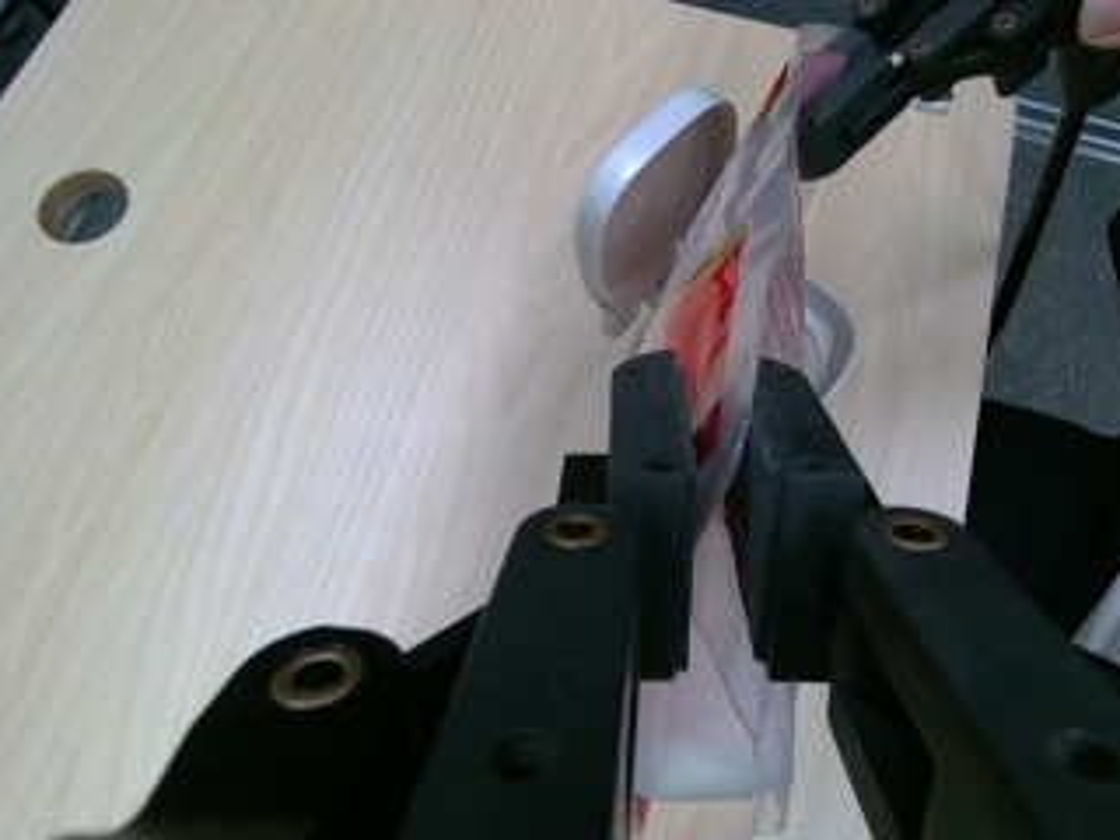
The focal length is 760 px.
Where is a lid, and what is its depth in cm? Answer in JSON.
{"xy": [652, 183], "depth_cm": 25.3}
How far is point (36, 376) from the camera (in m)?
0.396
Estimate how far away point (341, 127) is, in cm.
45.6
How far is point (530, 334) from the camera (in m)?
0.414
